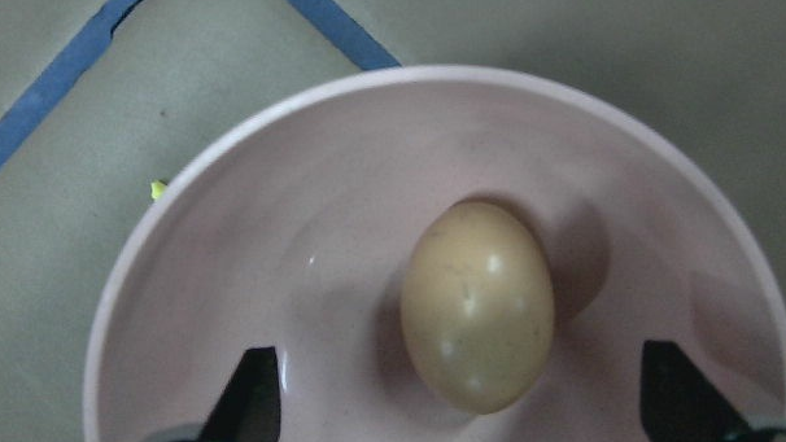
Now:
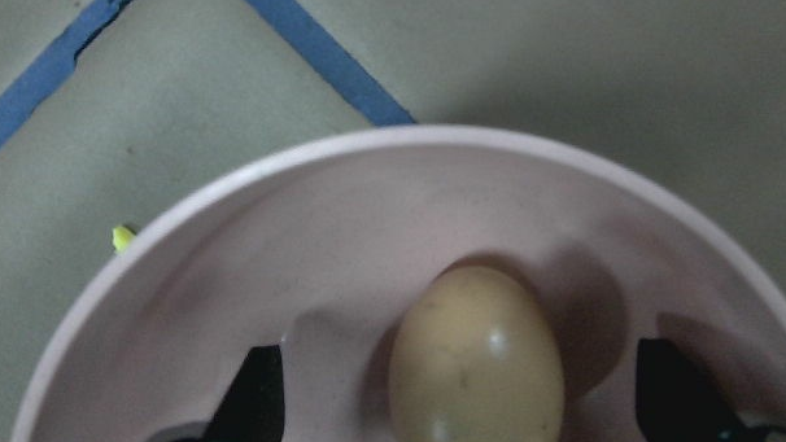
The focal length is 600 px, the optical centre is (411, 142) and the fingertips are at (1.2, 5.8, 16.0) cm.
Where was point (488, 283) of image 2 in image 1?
[487, 213]
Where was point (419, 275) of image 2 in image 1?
[424, 217]
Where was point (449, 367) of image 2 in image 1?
[453, 282]
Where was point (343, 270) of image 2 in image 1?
[356, 212]
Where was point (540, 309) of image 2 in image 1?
[534, 239]
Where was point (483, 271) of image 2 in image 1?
[482, 205]
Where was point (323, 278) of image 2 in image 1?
[339, 219]
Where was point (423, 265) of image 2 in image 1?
[427, 206]
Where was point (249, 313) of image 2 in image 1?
[275, 252]
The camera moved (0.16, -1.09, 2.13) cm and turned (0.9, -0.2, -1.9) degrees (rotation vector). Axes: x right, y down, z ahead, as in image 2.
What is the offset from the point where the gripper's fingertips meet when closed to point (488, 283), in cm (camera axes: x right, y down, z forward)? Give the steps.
Match in image 1: (487, 213)
Lens distortion: small
Corrected for the turn = (487, 213) rotated by (-0.9, 0.2, 1.9) degrees = (487, 225)
Shift in y = 225 - 283 = -58 px
Pixels from centre = 225 - 142 = 83 px
Depth = (focal length * move down - pixels from centre * move ahead) / shift = (600 * (-1.09) - 83 * 2.13) / (-58) = (-654 - 176.79) / (-58) = -830.79 / (-58) = 14.3 cm
Right of the camera = (x - centre x) * depth / focal length = (488 - 411) * 14.3 / 600 = 1.8 cm
Down from the camera = (y - centre y) * depth / focal length = (283 - 142) * 14.3 / 600 = 3.4 cm
Offset = (right, down, depth) - fingertips = (1.8, 3.4, 14.3) - (1.2, 5.8, 16.0) = (0.6, -2.4, -1.7) cm
Would the fingertips close on that exact spot? no
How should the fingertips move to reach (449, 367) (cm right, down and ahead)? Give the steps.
Match in image 1: (453, 282)
Lens distortion: small
Corrected for the turn = (453, 282) rotated by (-0.9, 0.2, 1.9) degrees = (450, 293)
Shift in y = 293 - 367 = -74 px
Pixels from centre = 293 - 142 = 151 px
Depth = (focal length * move down - pixels from centre * move ahead) / shift = (600 * (-1.09) - 151 * 2.13) / (-74) = (-654 - 321.63) / (-74) = -975.63 / (-74) = 13.2 cm
Right of the camera = (x - centre x) * depth / focal length = (449 - 411) * 13.2 / 600 = 0.8 cm
Down from the camera = (y - centre y) * depth / focal length = (367 - 142) * 13.2 / 600 = 5.0 cm
Offset = (right, down, depth) - fingertips = (0.8, 5.0, 13.2) - (1.2, 5.8, 16.0) = (-0.4, -0.8, -2.8) cm
Would the fingertips close on that exact spot? maybe
